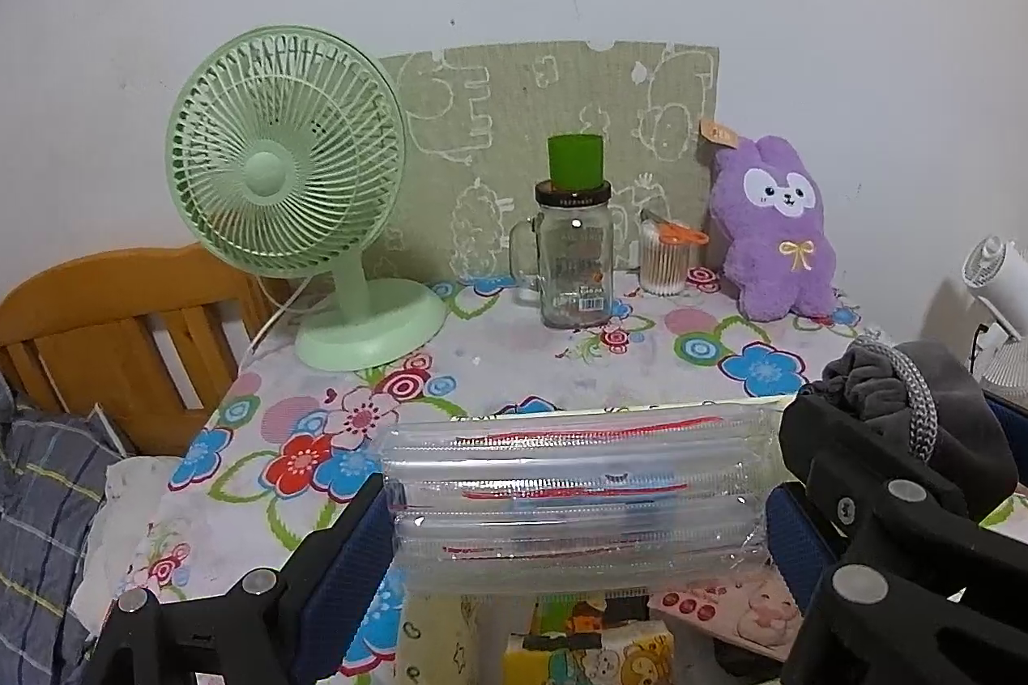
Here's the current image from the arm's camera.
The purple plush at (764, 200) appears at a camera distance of 49.8cm.
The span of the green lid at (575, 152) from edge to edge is 4.8cm.
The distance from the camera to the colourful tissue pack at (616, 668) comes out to 17.2cm.
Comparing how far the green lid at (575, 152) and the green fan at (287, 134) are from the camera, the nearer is the green fan.
